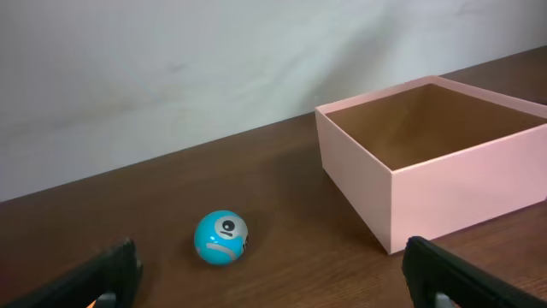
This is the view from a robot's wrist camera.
Question: Planning a pinch grasp on the blue ball: how wide is it? I need it in cm.
Answer: 5.5cm

